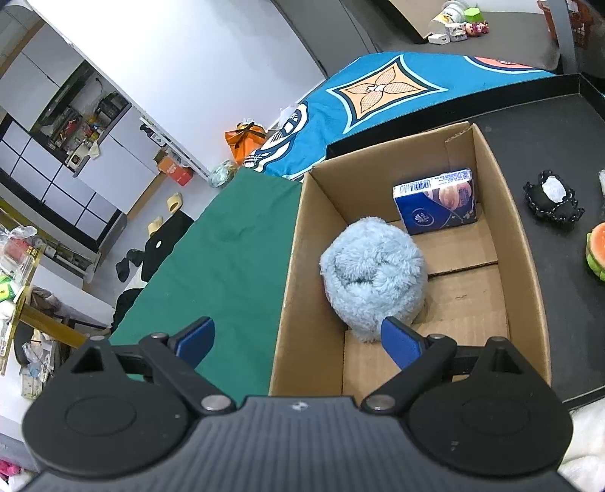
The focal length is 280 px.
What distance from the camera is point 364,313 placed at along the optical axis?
0.177 m

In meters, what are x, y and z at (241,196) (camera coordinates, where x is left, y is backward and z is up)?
(0.096, -0.467, 0.096)

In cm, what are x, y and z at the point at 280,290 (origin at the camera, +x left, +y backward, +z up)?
(2.1, -31.7, -4.3)

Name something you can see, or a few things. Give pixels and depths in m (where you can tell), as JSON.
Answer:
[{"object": "cardboard box", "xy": [492, 212], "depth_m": 0.172}, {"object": "pouch", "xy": [552, 201]}, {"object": "fluffy light-blue ball", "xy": [373, 284], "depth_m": 0.181}, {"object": "green cloth", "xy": [227, 257], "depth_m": 0.405}, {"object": "blue tissue pack", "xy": [435, 204], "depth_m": 0.204}]

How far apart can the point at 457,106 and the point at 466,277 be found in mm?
215

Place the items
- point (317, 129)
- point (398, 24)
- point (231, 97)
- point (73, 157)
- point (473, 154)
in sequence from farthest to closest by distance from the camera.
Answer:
1. point (73, 157)
2. point (231, 97)
3. point (398, 24)
4. point (317, 129)
5. point (473, 154)

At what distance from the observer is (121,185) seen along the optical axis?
6.661 feet

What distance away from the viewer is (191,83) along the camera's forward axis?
1.064 m

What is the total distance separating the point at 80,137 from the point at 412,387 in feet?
9.587

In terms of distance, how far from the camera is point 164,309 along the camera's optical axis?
17.13 inches

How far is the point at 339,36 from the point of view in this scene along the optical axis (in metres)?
1.027

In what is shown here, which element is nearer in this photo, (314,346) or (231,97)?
(314,346)

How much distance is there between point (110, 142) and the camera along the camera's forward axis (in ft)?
5.910

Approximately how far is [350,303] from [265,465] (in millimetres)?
147

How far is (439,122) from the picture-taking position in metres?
0.289

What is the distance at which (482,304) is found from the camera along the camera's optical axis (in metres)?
0.177

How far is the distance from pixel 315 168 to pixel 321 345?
0.138m

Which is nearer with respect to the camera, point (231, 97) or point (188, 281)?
point (188, 281)
